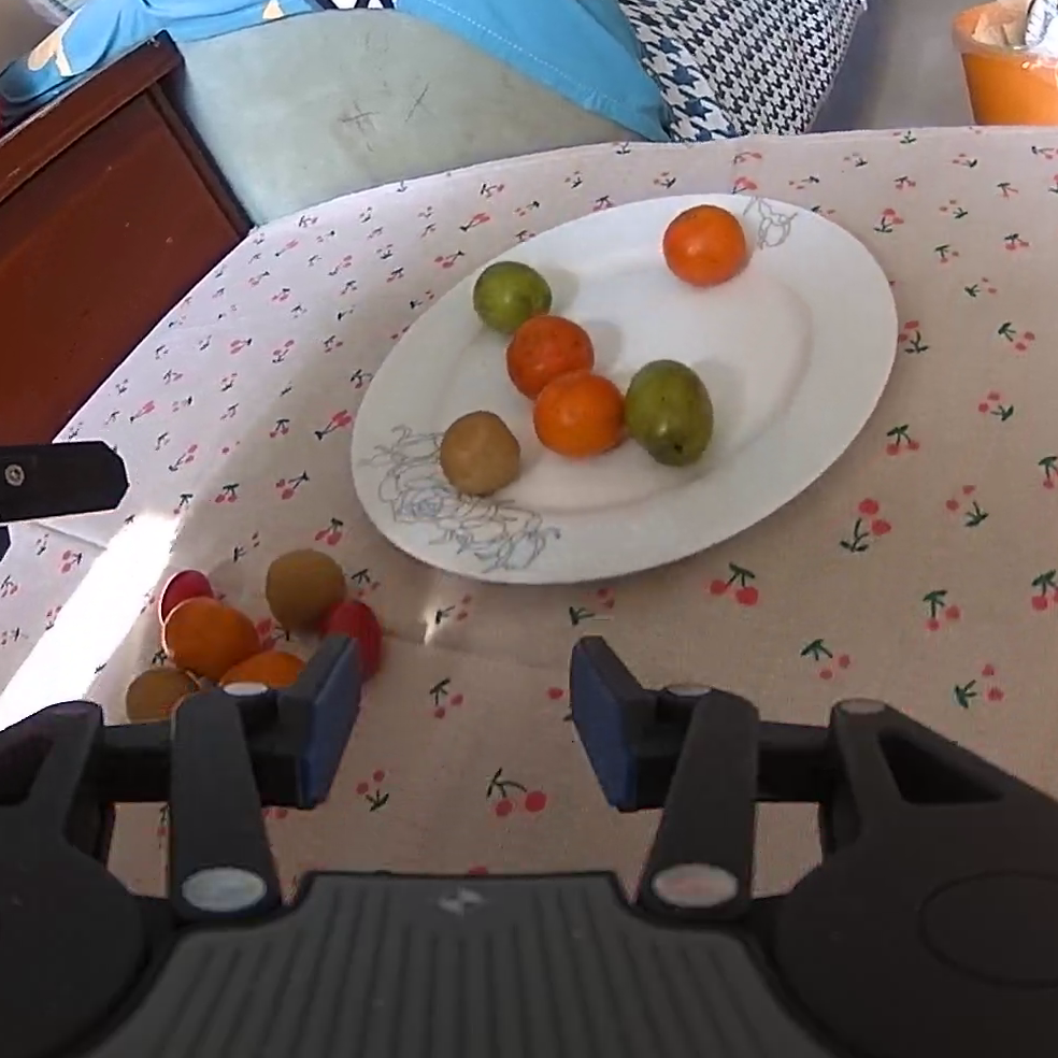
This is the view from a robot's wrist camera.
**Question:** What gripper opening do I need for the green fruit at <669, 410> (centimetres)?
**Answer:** 2.6 centimetres

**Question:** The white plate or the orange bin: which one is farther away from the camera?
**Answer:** the orange bin

